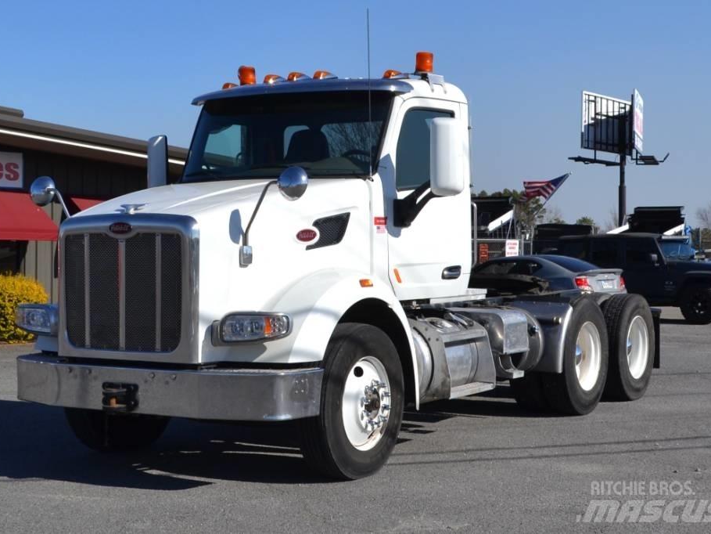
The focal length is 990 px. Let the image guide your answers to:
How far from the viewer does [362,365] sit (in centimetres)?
663

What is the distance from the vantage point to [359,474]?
6.53m

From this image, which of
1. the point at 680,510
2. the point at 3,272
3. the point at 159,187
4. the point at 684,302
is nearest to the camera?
the point at 680,510

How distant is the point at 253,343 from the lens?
19.9 ft

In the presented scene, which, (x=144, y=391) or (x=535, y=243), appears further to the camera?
(x=535, y=243)

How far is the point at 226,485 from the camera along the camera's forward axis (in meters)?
6.53

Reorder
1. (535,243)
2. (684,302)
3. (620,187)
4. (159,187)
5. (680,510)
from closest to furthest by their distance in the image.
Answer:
1. (680,510)
2. (159,187)
3. (684,302)
4. (535,243)
5. (620,187)

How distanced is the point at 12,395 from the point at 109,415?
149 inches

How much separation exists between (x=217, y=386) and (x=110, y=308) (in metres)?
1.02

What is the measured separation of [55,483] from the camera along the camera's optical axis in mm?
6569

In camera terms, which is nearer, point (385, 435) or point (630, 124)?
point (385, 435)

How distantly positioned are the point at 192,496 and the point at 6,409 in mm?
4309

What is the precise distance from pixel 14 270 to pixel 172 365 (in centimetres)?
1328

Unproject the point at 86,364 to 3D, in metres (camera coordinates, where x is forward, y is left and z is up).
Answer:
(6.49, 1.77, -0.64)

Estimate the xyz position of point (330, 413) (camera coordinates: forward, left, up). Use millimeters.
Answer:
(6248, 158, -919)

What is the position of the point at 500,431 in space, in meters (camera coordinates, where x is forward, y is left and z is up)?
(8.58, -1.25, -1.41)

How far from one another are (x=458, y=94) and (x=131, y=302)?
3656 millimetres

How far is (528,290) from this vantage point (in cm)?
1008

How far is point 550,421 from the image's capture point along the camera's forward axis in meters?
9.09

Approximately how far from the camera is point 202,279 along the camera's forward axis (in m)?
6.13

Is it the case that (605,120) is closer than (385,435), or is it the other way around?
(385,435)

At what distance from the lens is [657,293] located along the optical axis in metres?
22.1

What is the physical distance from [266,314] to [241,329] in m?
0.19
